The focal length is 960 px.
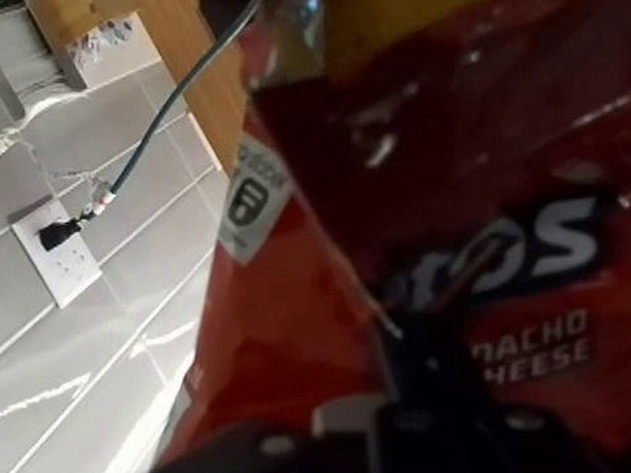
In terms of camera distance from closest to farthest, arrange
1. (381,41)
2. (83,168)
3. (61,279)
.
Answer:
(381,41) < (61,279) < (83,168)

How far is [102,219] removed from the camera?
127.6 cm

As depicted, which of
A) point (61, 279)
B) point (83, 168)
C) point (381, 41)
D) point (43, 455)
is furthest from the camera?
point (83, 168)

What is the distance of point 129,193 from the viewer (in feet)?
4.478

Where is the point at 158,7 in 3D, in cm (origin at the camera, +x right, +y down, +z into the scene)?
(-19.5, -28.3, 118.5)

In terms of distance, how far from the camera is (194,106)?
1.309m

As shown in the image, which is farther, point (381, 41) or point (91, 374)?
point (91, 374)

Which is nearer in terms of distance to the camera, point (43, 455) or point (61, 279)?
point (43, 455)

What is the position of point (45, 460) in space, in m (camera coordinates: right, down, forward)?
(-0.299, 0.248, 1.035)

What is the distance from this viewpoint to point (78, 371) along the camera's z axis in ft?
3.729

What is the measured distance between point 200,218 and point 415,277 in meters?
1.428

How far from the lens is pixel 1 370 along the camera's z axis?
39.70 inches

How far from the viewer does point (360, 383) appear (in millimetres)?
157

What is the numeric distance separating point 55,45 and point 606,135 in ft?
2.901

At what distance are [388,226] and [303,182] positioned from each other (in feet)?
0.048

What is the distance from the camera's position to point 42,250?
1127 millimetres

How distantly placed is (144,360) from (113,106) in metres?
0.367

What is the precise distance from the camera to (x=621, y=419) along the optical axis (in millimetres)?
165

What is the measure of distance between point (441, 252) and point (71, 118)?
45.61 inches

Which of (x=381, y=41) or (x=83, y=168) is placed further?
(x=83, y=168)

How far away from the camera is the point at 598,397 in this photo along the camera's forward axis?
16.3cm

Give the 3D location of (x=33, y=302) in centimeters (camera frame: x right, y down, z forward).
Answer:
(-32.7, 7.6, 108.9)

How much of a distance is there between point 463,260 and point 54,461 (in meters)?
0.984
